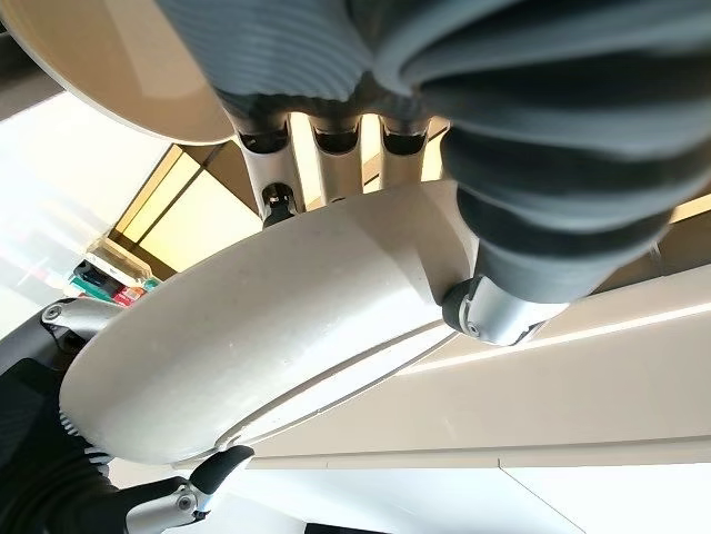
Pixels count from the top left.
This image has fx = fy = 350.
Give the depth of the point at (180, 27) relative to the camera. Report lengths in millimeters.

Roughly 70 mm from the viewpoint.

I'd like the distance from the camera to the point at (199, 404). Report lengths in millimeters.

113 mm.

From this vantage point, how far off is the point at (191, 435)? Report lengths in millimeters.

Roughly 125 mm from the viewpoint.

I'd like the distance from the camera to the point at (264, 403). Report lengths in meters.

The depth is 0.119 m.

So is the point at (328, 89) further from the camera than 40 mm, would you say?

yes

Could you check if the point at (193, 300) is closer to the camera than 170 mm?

yes

